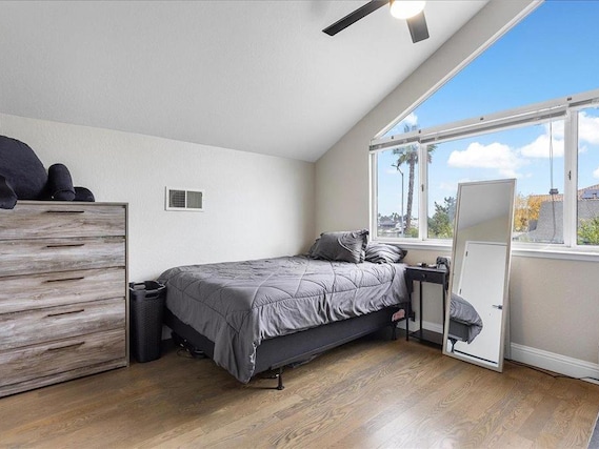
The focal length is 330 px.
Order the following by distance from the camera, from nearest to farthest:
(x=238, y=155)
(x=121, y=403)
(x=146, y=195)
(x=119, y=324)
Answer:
(x=121, y=403) < (x=119, y=324) < (x=146, y=195) < (x=238, y=155)

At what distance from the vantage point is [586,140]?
2.50 meters

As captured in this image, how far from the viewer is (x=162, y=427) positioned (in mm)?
1827

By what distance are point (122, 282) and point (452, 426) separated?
95.5 inches

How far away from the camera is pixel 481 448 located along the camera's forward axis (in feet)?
5.42

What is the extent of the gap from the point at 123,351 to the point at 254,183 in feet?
7.11

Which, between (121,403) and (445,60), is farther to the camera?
(445,60)

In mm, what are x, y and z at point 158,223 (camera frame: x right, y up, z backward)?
(-1353, 10, -3179)

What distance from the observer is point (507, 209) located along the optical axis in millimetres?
2712

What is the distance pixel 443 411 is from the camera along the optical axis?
1972 mm

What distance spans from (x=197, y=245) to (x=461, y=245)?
256cm

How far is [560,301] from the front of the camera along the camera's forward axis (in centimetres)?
250

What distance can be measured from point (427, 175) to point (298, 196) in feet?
5.40

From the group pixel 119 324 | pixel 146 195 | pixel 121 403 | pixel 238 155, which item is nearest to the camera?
pixel 121 403

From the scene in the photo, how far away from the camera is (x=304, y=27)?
2.61 metres

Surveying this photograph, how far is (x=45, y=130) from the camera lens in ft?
8.73

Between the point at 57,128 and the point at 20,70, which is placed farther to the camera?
the point at 57,128

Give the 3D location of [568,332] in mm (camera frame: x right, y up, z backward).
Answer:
(2022, -813, -2458)

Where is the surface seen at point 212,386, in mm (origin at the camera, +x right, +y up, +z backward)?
(-600, -1115, -2275)

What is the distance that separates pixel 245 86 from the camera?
2.98 metres

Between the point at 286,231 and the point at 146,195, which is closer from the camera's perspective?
the point at 146,195

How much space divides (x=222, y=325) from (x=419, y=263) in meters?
2.16

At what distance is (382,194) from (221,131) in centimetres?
194
